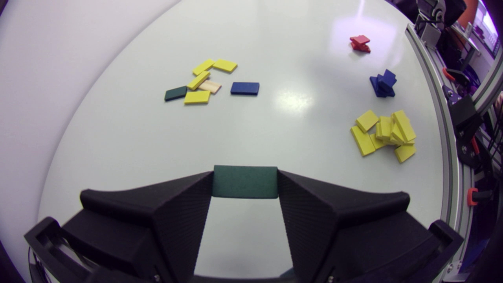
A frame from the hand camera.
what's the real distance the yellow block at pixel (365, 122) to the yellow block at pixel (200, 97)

0.246 m

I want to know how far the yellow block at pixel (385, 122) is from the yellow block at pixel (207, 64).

0.306 m

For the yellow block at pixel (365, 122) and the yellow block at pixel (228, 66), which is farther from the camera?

the yellow block at pixel (228, 66)

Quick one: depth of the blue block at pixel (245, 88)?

0.267 m

